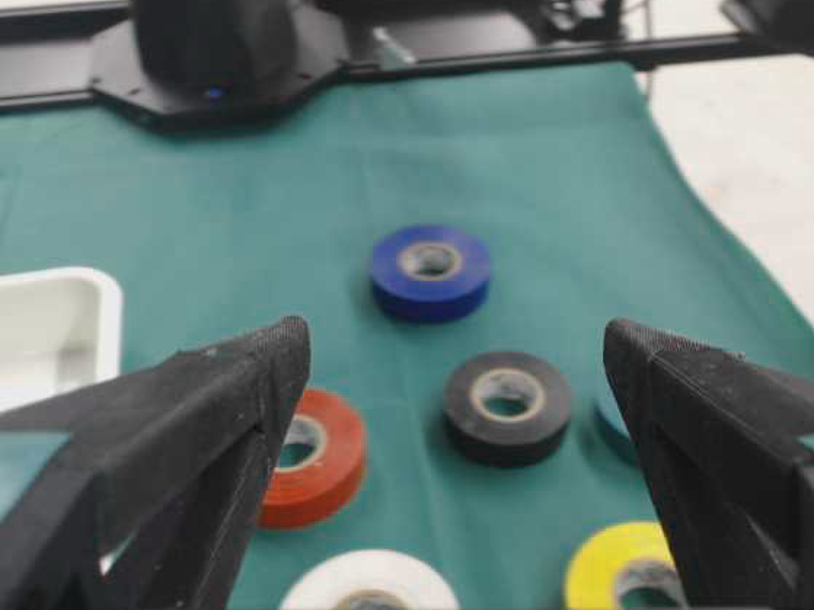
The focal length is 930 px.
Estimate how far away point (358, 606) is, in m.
0.390
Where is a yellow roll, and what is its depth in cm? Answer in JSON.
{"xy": [626, 558], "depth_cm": 40.4}
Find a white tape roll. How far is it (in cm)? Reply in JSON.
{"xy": [367, 581], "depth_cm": 39.2}
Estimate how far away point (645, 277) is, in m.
0.578
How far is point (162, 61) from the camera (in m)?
0.710
